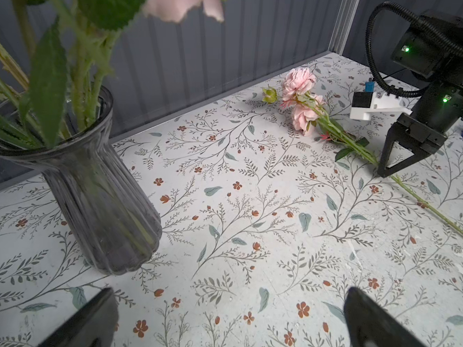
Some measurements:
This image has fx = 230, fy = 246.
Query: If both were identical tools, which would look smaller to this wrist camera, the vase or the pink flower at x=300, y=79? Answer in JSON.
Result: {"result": "the pink flower"}
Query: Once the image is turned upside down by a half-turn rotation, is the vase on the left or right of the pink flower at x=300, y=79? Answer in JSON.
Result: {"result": "right"}
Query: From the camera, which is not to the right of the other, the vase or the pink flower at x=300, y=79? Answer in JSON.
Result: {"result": "the vase"}
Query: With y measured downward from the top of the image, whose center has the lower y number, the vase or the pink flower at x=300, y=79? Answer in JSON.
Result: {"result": "the pink flower"}
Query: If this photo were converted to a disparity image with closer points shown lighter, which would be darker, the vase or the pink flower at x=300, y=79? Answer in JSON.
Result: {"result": "the pink flower"}
